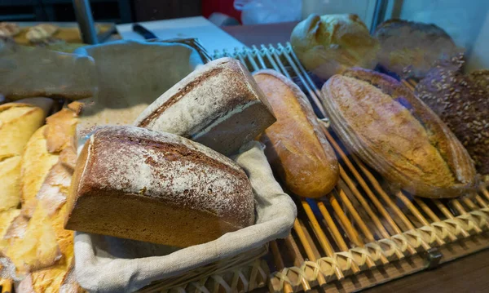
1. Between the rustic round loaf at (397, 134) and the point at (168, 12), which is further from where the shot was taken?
point at (168, 12)
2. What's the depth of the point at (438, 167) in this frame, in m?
0.552
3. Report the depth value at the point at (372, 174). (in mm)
600
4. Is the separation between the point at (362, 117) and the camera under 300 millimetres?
No.
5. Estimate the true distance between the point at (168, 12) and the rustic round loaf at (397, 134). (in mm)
445
